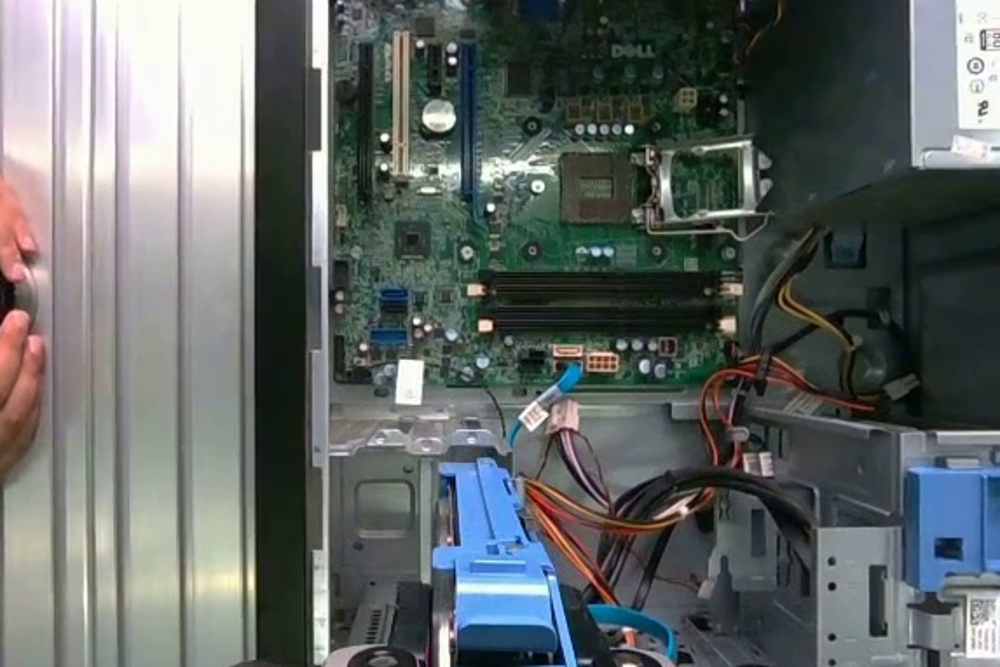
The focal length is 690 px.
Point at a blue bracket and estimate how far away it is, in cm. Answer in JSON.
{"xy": [952, 529], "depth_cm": 26.0}
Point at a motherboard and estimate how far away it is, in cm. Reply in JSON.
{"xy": [543, 163], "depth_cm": 41.5}
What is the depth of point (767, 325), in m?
0.42
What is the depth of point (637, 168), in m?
0.41
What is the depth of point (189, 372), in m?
0.43
